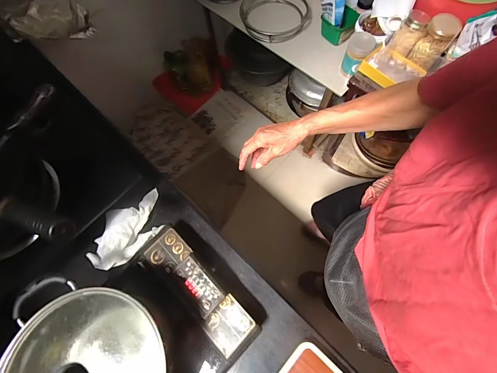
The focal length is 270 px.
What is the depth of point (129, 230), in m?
0.571
